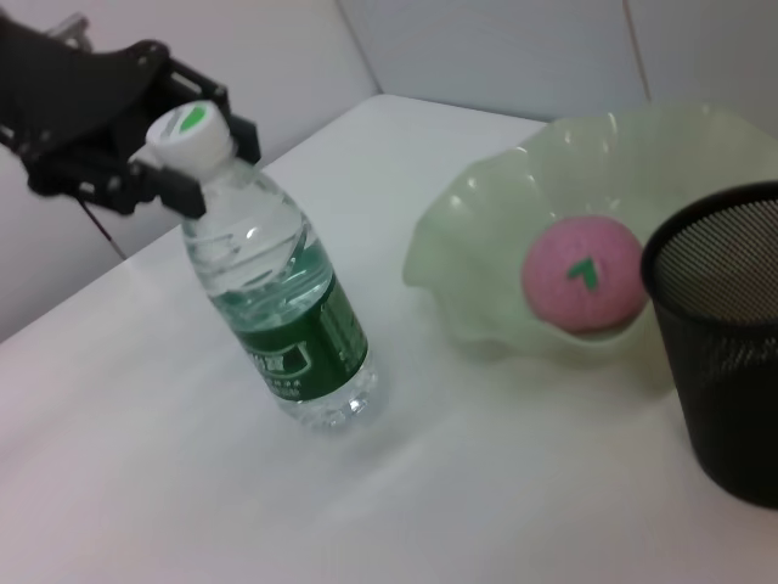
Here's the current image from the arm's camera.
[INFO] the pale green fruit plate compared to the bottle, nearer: bottle
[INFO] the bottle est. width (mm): 59
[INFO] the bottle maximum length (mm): 190
